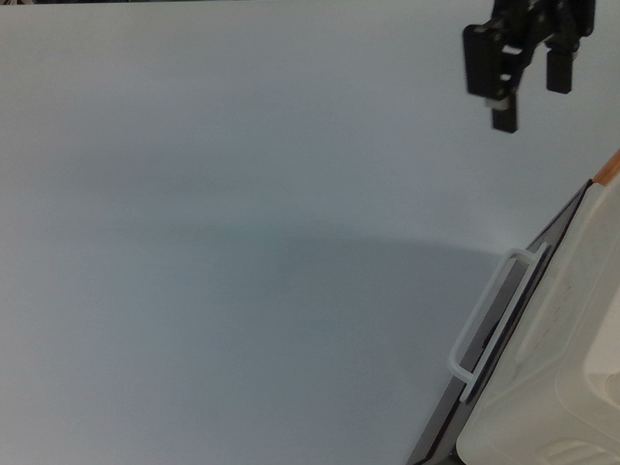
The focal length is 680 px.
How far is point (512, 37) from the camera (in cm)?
54.1
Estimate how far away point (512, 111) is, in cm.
57.1
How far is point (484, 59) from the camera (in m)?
0.53
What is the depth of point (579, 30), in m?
0.59
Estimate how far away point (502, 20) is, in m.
0.53
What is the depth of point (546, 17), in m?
0.53
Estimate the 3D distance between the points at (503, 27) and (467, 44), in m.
0.03
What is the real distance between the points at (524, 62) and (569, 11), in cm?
5.9
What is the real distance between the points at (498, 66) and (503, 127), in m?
0.06
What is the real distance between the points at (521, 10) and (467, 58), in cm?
5.2
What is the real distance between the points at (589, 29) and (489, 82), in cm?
12.9
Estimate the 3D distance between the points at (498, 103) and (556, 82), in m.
0.09
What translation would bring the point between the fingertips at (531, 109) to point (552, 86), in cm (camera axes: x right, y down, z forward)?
2.5, -2.3, 1.2
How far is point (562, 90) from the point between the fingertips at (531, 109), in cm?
3.7
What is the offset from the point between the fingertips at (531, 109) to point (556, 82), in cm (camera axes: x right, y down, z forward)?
2.6, -2.6, 0.7
